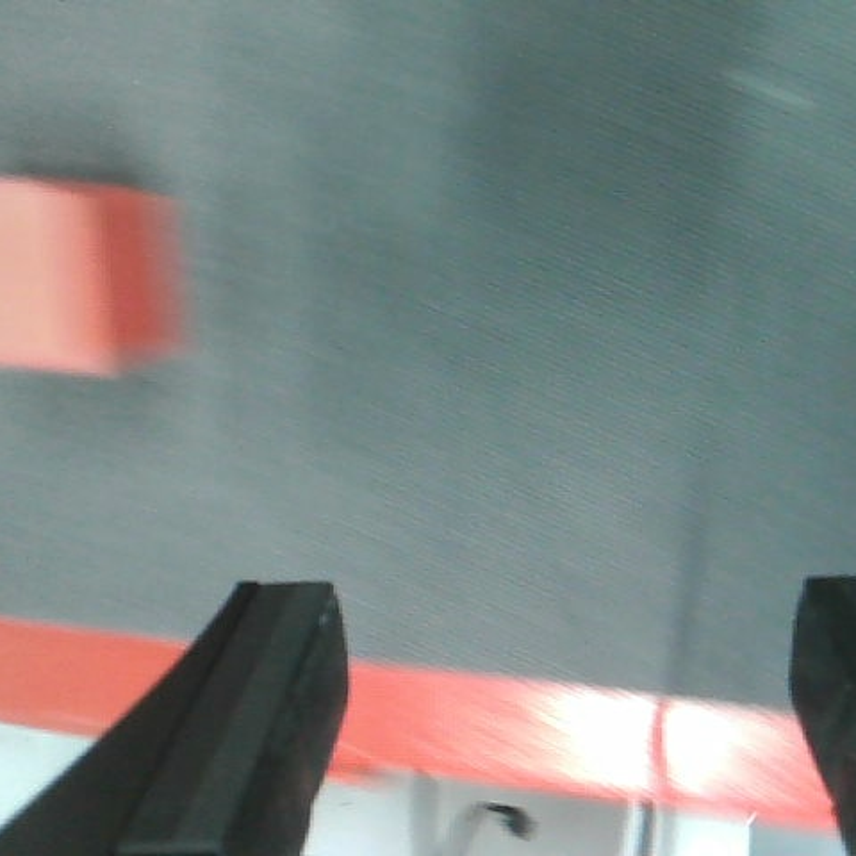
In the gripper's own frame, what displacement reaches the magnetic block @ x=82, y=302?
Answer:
Left by 10.2 centimetres, up by 2.1 centimetres and forward by 8.7 centimetres.
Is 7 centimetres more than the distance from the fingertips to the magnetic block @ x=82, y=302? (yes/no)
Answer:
No.
